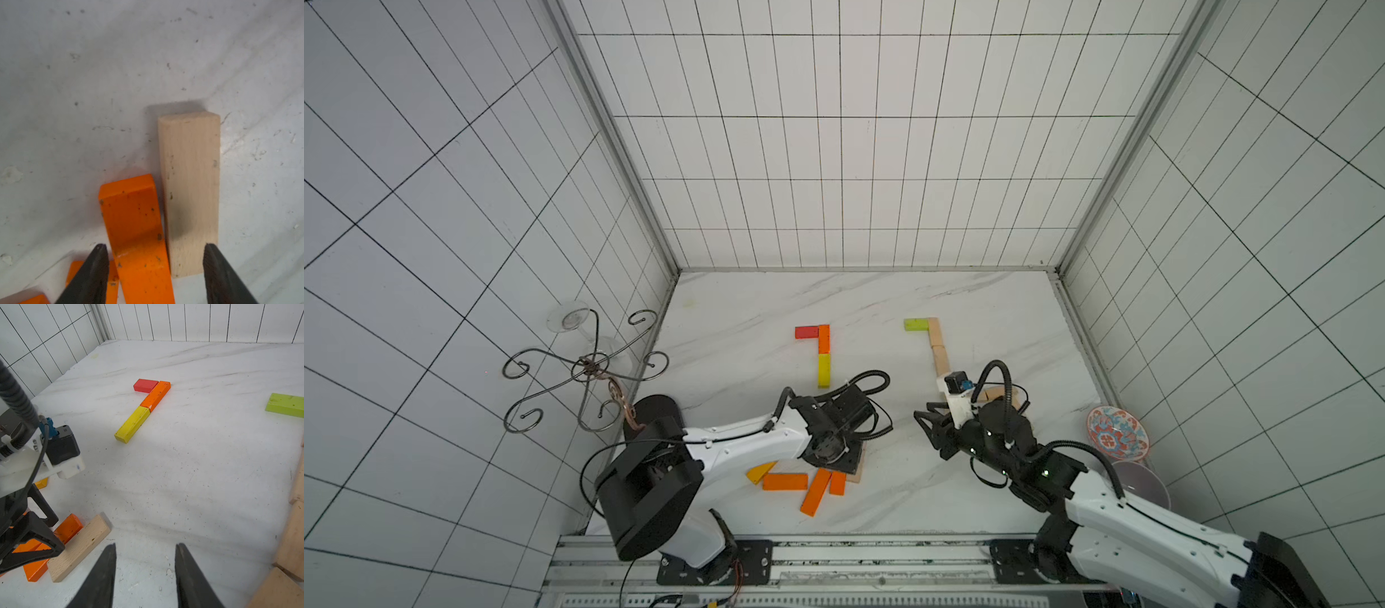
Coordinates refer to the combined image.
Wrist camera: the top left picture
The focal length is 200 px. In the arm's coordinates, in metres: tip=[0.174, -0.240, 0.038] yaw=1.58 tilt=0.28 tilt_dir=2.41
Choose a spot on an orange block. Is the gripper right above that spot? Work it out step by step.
Orange block: pixel (134, 223)
Spot straight below the gripper: (147, 235)
Offset right in the picture ≈ -0.007 m
Offset up in the picture ≈ 0.008 m
Picture right, in the arm's axes = (cos(yaw), sin(yaw)) = (cos(1.58), sin(1.58)) = (-0.009, 1.000)
Picture up, in the arm's axes = (-sin(yaw), cos(yaw)) = (-1.000, -0.009)
Move = offset right × picture right + offset up × picture up = -0.007 × (-0.009, 1.000) + 0.008 × (-1.000, -0.009) = (-0.008, -0.007) m
New position = tip + move = (0.174, -0.240) + (-0.008, -0.007) = (0.166, -0.247) m
Distance to move = √((-0.008)² + (-0.007)²) = 0.011 m
Lined up (within 0.02 m)? 0.011 < 0.02, so yes
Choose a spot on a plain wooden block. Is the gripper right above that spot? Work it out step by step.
Plain wooden block: pixel (190, 183)
Spot straight below the gripper: (147, 235)
Offset right in the picture ≈ 0.022 m
Offset up in the picture ≈ 0.028 m
Picture right, in the arm's axes = (cos(yaw), sin(yaw)) = (cos(1.58), sin(1.58)) = (-0.009, 1.000)
Picture up, in the arm's axes = (-sin(yaw), cos(yaw)) = (-1.000, -0.009)
Move = offset right × picture right + offset up × picture up = 0.022 × (-0.009, 1.000) + 0.028 × (-1.000, -0.009) = (-0.028, 0.022) m
New position = tip + move = (0.174, -0.240) + (-0.028, 0.022) = (0.146, -0.218) m
Distance to move = √((-0.028)² + 0.022²) = 0.036 m
Lined up (within 0.02 m)? 0.036 ≥ 0.02, so no
